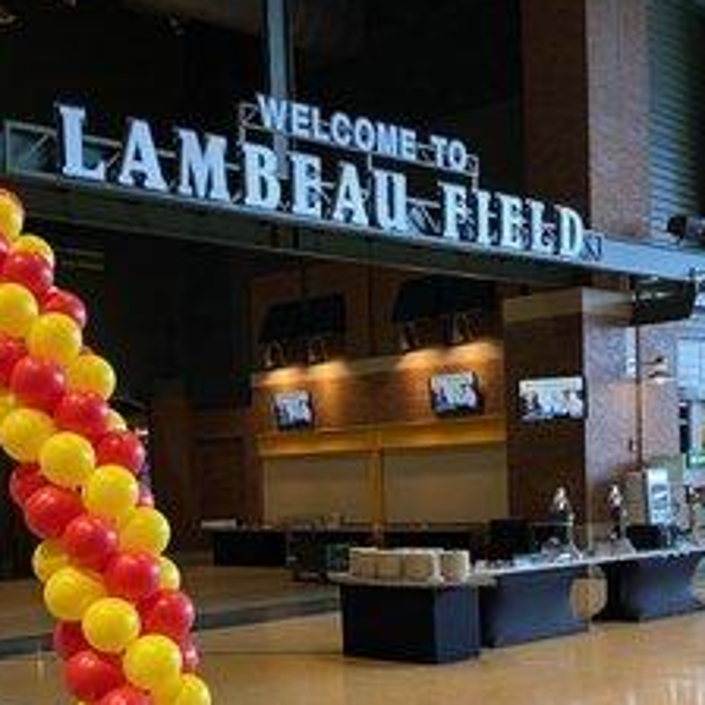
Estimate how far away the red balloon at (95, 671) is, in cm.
361.7
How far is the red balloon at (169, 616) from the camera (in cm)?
371.5
